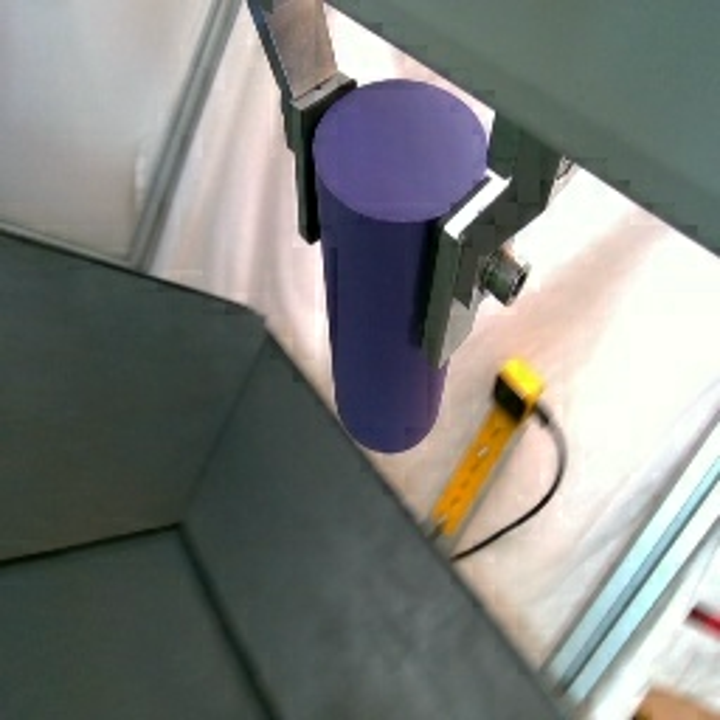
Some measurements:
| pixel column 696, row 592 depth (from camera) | 16.4 in |
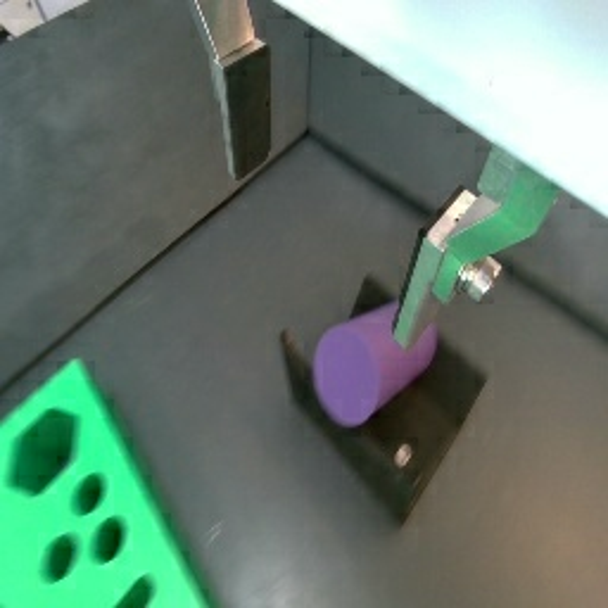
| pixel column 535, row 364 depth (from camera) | 12.8 in |
